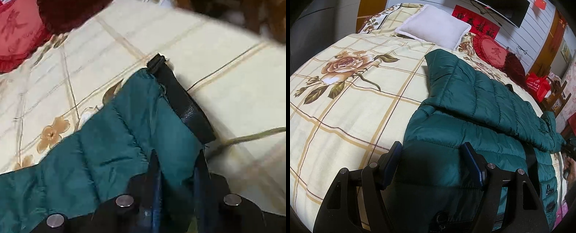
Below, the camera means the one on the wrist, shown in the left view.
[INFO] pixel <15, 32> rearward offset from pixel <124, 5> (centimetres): 28.0
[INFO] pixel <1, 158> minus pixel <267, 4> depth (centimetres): -35.6
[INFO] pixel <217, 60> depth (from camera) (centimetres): 21.2
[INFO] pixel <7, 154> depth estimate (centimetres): 30.8
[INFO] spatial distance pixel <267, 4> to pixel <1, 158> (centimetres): 90.3
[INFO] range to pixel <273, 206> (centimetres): 10.9
